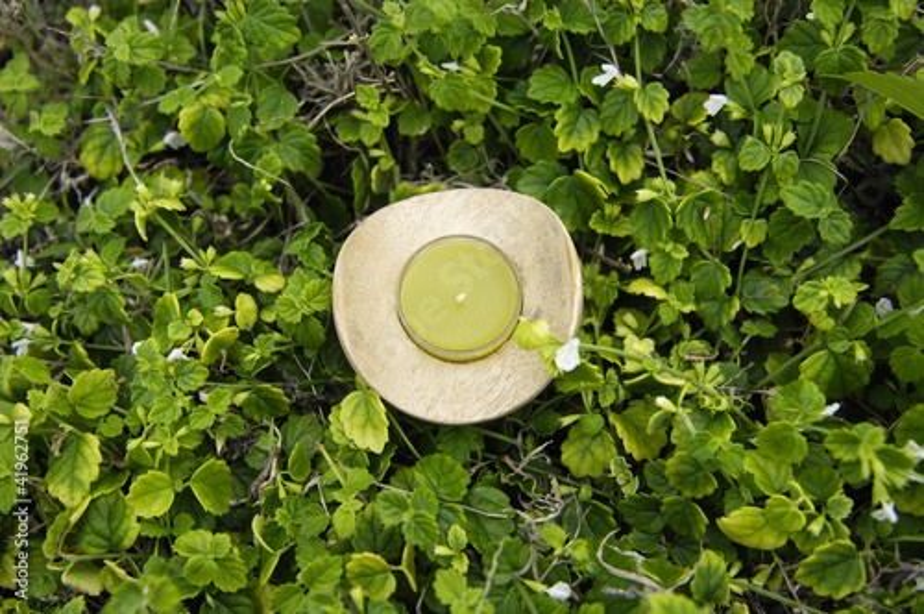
**For this image, determine the depth of the plant stem at (x=651, y=128). (Unit: centimetres) Answer in a sentence.**
Measured from the camera, the plant stem at (x=651, y=128) is 31.4 centimetres away.

**Any idea how far the plant stem at (x=651, y=128) is from the green leaf at (x=74, y=468)? (Unit: centimetres) Answer in a sentence.**
As the crow flies, the plant stem at (x=651, y=128) to the green leaf at (x=74, y=468) is 22.1 centimetres.

**Compared with the surface at (x=353, y=152), is the candle at (x=459, y=298) closer to the camera? Answer yes or no.**
Yes.

**Let me check the distance from the surface at (x=797, y=233) to the candle at (x=459, y=298). (Unit: centimetres) Answer in a sentence.**
The distance from the surface at (x=797, y=233) to the candle at (x=459, y=298) is 11.5 centimetres.

